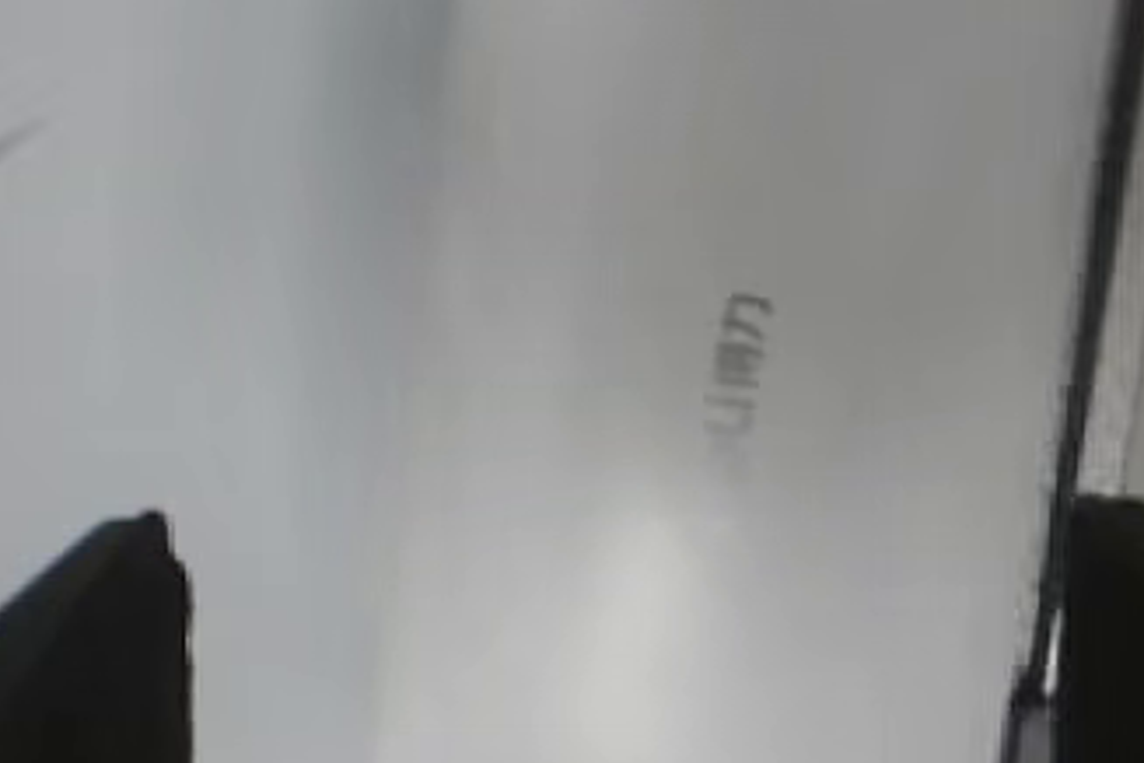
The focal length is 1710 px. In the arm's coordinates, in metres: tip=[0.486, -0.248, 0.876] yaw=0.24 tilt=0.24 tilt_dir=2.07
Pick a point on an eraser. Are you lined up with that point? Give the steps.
Eraser: at (725, 334)
Spot straight below the gripper: (633, 456)
Gap right in the picture ≈ 0.009 m
Gap up in the picture ≈ 0.012 m
Picture right, in the arm's axes = (cos(yaw), sin(yaw)) = (cos(0.24), sin(0.24)) = (0.971, 0.238)
Picture up, in the arm's axes = (-sin(yaw), cos(yaw)) = (-0.238, 0.971)
Move = gap right × picture right + gap up × picture up = 0.009 × (0.971, 0.238) + 0.012 × (-0.238, 0.971) = (0.006, 0.014) m
New position = tip + move = (0.486, -0.248) + (0.006, 0.014) = (0.492, -0.234) m
Length of the move = √(0.006² + 0.014²) = 0.015 m
Lined up (within 0.02 m)? 0.015 < 0.02, so yes
